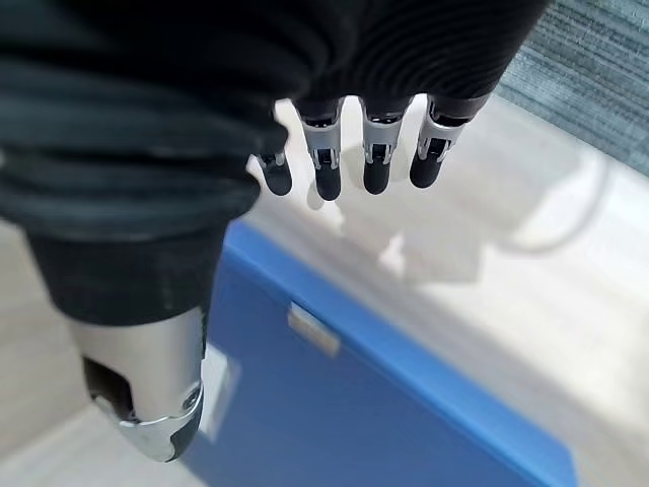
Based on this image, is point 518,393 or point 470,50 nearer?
point 470,50

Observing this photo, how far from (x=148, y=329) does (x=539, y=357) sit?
232 mm

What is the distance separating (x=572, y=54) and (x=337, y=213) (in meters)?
0.15

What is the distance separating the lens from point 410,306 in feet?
0.75

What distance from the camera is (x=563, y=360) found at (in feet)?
0.65

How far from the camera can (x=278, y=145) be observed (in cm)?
6.8

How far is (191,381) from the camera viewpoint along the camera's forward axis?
80mm

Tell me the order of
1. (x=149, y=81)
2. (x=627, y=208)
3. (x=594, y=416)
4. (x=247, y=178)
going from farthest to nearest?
(x=594, y=416) → (x=627, y=208) → (x=247, y=178) → (x=149, y=81)

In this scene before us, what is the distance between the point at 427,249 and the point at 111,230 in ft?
0.64

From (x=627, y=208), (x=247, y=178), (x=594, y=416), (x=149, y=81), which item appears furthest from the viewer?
(x=594, y=416)

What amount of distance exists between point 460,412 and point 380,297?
0.09 m

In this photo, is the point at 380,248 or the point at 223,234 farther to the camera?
the point at 380,248

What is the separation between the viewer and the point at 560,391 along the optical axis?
0.20m

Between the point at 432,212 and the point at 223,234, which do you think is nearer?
the point at 223,234

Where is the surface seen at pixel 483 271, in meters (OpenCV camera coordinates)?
(0.110, 0.008, 0.201)

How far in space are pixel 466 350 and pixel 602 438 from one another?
0.10m

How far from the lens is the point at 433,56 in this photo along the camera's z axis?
7.1 centimetres

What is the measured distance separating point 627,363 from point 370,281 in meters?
0.15

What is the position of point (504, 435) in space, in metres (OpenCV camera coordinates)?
(0.102, 0.092, 0.166)

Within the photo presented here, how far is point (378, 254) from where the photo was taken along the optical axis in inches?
8.94

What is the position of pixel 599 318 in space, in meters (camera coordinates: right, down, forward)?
(0.167, 0.034, 0.181)

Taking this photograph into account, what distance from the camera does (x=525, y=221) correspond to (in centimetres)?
18.3

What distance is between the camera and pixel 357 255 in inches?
9.22
